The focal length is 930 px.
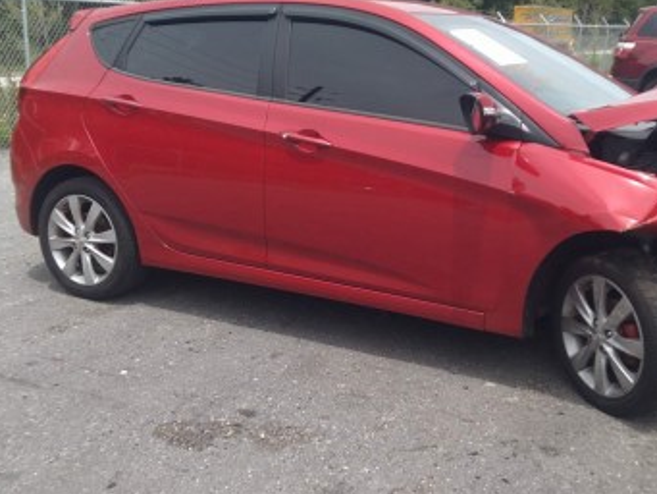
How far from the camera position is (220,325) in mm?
5084

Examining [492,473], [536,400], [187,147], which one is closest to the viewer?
[492,473]

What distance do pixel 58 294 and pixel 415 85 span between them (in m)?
2.55

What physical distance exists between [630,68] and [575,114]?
35.3 feet

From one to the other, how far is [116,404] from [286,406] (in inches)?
29.2

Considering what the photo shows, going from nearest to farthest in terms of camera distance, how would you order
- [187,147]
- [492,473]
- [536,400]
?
[492,473] → [536,400] → [187,147]

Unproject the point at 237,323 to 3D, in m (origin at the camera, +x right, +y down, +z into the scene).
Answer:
(-0.49, 0.42, 5.12)

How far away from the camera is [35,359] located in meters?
4.59

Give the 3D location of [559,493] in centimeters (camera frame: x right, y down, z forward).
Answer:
(85, 90, 336)

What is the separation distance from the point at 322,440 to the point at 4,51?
9.78 metres

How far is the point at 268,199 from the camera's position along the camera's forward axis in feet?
15.4

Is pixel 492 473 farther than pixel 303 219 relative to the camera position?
No

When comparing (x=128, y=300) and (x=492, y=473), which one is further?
(x=128, y=300)

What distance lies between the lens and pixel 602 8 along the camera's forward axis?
7640 cm

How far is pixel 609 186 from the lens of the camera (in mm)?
3841

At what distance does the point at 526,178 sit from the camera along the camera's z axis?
13.2ft

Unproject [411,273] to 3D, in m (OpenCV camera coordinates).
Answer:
(0.39, 0.12, 4.37)

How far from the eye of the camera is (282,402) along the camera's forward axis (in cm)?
411

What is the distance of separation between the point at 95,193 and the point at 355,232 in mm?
1674

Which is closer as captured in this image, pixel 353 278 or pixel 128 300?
pixel 353 278

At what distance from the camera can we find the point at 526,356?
464 centimetres

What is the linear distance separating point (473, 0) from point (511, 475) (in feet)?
189

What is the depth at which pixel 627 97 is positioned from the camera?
15.5ft
